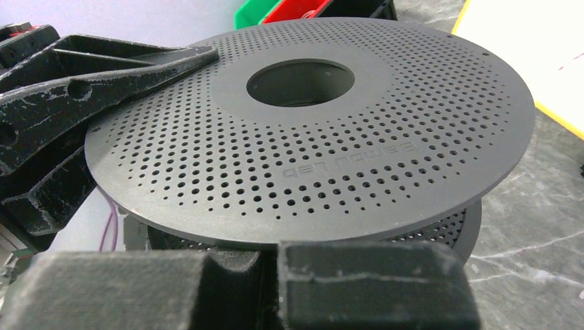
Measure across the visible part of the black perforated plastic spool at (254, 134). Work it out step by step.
Physical span ≈ 16.9 cm
Endpoints: (86, 147), (534, 115)
Span in pixels = sqrt((534 - 86)^2 + (147 - 115)^2) = 449 px
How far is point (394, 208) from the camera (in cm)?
8.0
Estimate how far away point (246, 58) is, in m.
0.168
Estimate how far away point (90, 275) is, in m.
0.032
